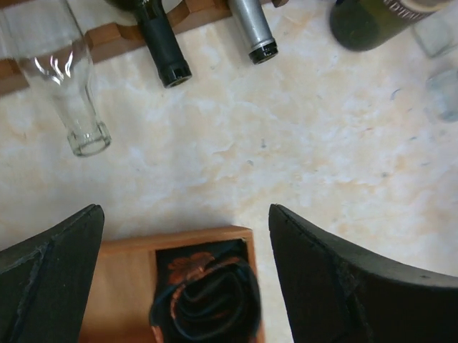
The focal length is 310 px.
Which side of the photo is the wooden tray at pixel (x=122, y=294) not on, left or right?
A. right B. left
A. right
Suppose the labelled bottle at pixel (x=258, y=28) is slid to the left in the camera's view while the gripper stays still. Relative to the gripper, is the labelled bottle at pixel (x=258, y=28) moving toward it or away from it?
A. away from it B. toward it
B. toward it
